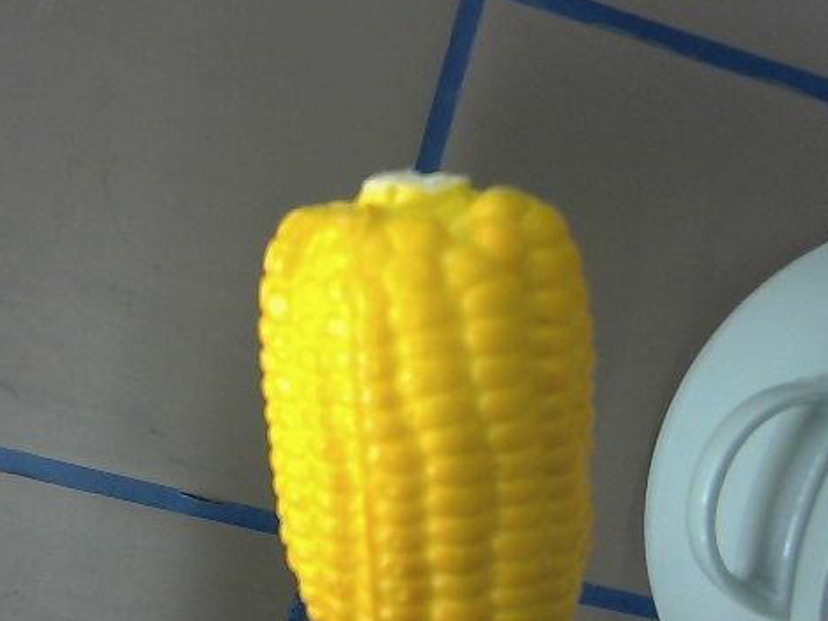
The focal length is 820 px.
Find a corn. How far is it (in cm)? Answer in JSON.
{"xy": [425, 329], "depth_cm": 10.9}
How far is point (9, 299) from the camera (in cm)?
32.7
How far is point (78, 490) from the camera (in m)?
0.338
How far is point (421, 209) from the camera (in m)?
0.117
